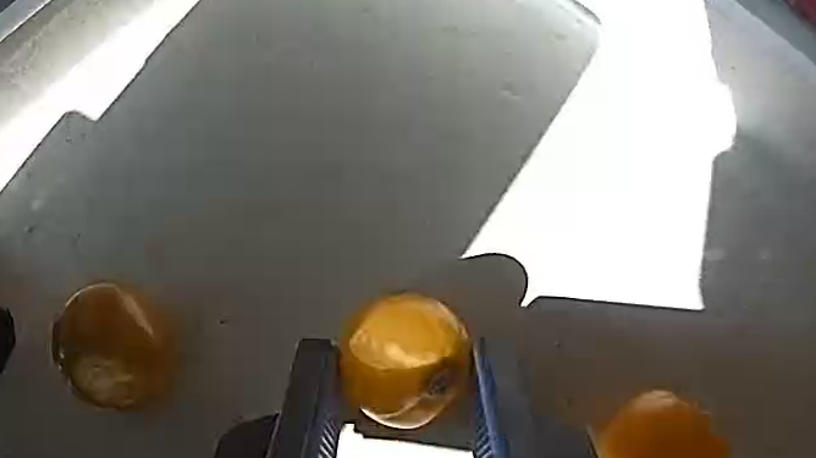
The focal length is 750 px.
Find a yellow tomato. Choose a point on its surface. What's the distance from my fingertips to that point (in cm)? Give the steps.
Where the fingertips would meet: at (404, 381), depth ~ 12.9 cm
Yellow tomato: at (407, 346), depth ~ 11.1 cm
Ahead = object depth - fingertip depth = 11.1 - 12.9 = -1.8 cm
Right of the fingertips ~ 0.0 cm
Down from the fingertips ~ -1.1 cm
Straight-line distance = sqrt(ahead**2 + right**2 + down**2) = sqrt((-1.8)**2 + 0.0**2 + (-1.1)**2) = 2.1 cm
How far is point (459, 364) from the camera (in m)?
0.114
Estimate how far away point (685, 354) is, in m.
0.123
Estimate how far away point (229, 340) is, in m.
0.135
